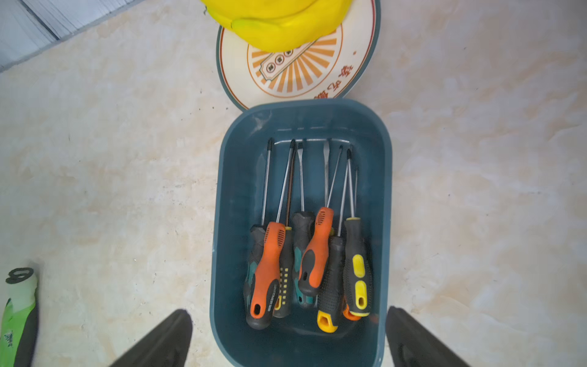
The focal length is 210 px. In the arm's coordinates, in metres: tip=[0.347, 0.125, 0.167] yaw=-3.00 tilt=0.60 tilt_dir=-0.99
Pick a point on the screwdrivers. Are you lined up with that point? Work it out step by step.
Screwdrivers: pixel (317, 250)
Going straight down, the gripper lands at: (323, 256)
Gap right in the picture ~ -0.005 m
Gap up in the picture ~ 0.005 m
Picture right, in the arm's axes = (cos(yaw), sin(yaw)) = (cos(-3.00), sin(-3.00)) = (-0.990, -0.141)
Picture up, in the arm's axes = (-sin(yaw), cos(yaw)) = (0.141, -0.990)
Move = gap right * picture right + gap up * picture up = -0.005 * (-0.990, -0.141) + 0.005 * (0.141, -0.990) = (0.006, -0.004) m
Target = tip + move = (0.347, 0.125) + (0.006, -0.004) = (0.353, 0.121) m
Distance to move = sqrt(0.006**2 + (-0.004)**2) = 0.007 m
Lined up (within 0.02 m)? 0.007 < 0.02, so yes
